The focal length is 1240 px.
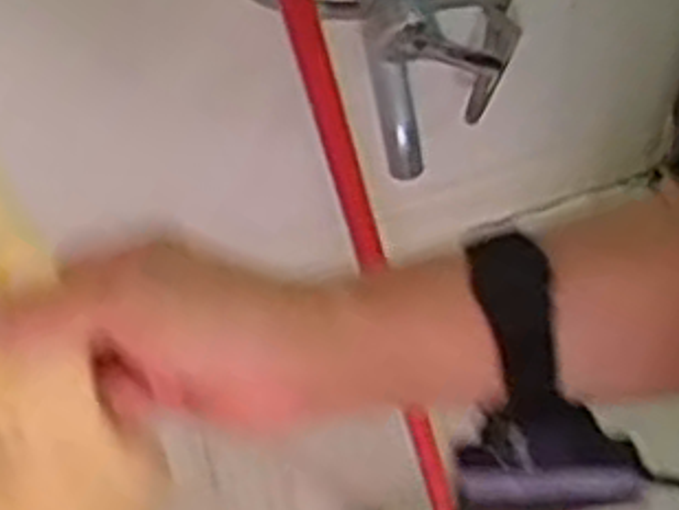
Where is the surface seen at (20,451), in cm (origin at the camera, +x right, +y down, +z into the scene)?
(-11.5, 7.1, 45.8)

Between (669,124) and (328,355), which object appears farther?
(669,124)

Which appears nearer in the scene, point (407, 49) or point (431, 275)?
point (431, 275)

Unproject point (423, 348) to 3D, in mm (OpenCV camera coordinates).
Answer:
(30, 33, 441)

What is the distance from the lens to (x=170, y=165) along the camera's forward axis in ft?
3.55

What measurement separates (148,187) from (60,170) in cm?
8.2

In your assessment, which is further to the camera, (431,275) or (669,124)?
(669,124)

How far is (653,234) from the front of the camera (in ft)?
1.40

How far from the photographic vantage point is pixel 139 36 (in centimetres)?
97.3

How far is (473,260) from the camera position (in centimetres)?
45.7

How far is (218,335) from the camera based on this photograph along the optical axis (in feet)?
1.47

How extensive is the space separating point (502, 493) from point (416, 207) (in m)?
0.94

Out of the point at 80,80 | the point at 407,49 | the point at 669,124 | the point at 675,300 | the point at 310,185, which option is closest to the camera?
the point at 675,300

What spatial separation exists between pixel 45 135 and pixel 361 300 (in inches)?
24.34

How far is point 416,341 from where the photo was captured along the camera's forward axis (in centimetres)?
44.1

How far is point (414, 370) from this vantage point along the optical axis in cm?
44.5

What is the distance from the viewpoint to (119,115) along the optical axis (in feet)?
3.36

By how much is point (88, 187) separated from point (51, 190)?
0.107ft

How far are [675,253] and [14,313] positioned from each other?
23.6 centimetres

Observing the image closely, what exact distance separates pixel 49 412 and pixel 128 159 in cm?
62.0

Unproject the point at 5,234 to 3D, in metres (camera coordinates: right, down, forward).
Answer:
(-0.122, -0.008, 0.460)

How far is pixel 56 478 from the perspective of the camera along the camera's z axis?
464mm

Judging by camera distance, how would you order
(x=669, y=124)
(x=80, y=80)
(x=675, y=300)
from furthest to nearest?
(x=669, y=124), (x=80, y=80), (x=675, y=300)
